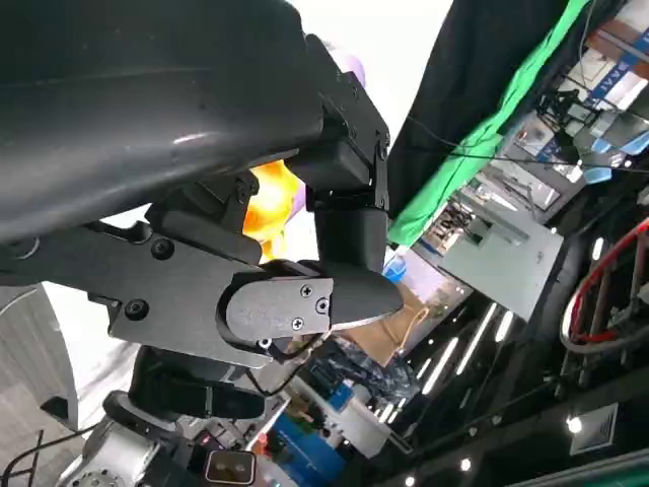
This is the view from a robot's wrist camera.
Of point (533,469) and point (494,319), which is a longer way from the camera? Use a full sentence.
Given point (533,469) and point (494,319), the farther one from the lens is point (494,319).
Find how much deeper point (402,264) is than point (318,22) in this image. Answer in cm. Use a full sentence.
The depth of point (402,264) minus the depth of point (318,22) comes out to 115 cm.
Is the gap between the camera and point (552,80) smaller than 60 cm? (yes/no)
no
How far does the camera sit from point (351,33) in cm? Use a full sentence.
Point (351,33) sits 34 cm from the camera.
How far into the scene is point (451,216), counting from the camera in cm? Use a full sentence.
Along the camera's viewing axis, point (451,216) is 519 cm out.
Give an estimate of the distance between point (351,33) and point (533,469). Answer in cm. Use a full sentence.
Measured in 3D, the distance from point (351,33) to point (533,469) is 354 cm.
